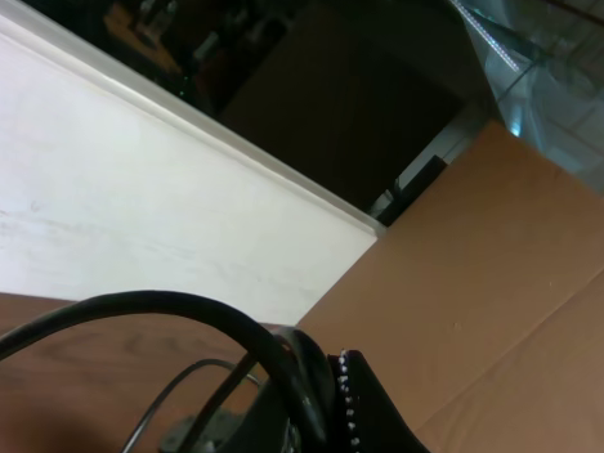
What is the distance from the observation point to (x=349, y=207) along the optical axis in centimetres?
99.4

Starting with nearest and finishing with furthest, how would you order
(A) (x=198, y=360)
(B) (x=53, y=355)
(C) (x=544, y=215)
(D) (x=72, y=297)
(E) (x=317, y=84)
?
(B) (x=53, y=355), (D) (x=72, y=297), (A) (x=198, y=360), (C) (x=544, y=215), (E) (x=317, y=84)

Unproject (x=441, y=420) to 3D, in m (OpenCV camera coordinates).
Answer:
(0.311, 0.433, 0.916)

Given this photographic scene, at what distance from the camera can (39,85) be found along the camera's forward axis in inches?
18.64

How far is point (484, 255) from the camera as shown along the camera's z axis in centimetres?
94.4

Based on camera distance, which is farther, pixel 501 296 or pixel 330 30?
pixel 330 30

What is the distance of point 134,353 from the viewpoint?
28.37 inches

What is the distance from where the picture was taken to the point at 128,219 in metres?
0.657

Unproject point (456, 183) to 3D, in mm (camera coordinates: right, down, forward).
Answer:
(387, -108, 1028)

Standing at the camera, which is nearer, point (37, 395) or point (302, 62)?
point (37, 395)

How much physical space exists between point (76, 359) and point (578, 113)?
355.0cm

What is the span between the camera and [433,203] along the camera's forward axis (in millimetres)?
1048

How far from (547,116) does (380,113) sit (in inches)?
102.41

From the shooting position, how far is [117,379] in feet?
2.153

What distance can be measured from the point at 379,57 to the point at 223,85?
580 mm

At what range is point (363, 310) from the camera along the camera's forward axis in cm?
108.8

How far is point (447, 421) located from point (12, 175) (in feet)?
3.017

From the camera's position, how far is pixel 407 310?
1.020m

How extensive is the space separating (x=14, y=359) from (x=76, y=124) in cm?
32.2

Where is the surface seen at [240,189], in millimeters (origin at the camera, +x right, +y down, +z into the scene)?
(-106, -64, 736)

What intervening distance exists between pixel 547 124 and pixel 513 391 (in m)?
2.938

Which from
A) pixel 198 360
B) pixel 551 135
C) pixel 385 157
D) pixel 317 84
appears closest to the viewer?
pixel 198 360

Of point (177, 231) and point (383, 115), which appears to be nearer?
point (177, 231)
